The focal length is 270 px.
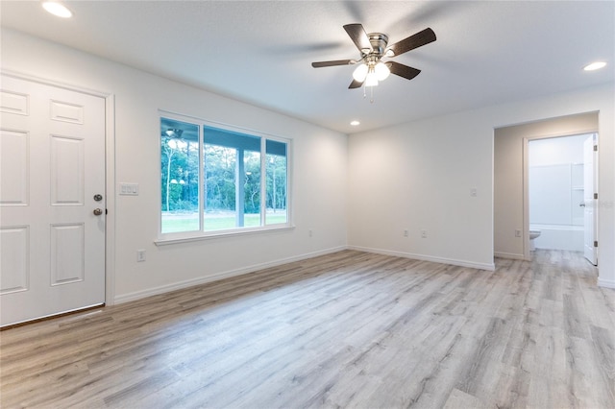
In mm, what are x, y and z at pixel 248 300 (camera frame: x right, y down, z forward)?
(-635, 1037, 2871)

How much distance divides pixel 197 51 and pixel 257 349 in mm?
2686

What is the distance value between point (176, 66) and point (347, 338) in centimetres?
314

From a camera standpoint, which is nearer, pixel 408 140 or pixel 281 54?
pixel 281 54

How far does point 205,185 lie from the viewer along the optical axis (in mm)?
3627

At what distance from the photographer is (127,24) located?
7.13 ft

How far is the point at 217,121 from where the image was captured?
3643mm

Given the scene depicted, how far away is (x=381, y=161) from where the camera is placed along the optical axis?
5.32 meters

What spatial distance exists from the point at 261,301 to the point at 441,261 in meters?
3.29

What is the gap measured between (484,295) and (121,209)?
13.5 ft

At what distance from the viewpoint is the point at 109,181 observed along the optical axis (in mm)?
2748

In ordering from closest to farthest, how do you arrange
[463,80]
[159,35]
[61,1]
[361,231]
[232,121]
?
1. [61,1]
2. [159,35]
3. [463,80]
4. [232,121]
5. [361,231]

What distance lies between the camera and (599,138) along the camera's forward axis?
11.1 feet

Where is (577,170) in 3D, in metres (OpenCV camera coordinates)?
(5.95, -0.75, 5.90)

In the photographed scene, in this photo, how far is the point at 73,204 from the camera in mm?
2561

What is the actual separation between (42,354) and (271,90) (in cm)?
331

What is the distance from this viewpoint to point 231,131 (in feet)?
12.7

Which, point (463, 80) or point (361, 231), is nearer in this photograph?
point (463, 80)

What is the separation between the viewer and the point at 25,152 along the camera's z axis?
232 centimetres

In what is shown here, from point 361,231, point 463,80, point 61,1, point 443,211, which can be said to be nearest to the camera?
point 61,1

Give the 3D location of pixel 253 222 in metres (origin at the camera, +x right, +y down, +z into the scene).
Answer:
(-0.86, 0.28, 4.23)

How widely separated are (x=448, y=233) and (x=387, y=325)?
285 cm

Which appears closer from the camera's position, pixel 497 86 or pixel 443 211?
pixel 497 86
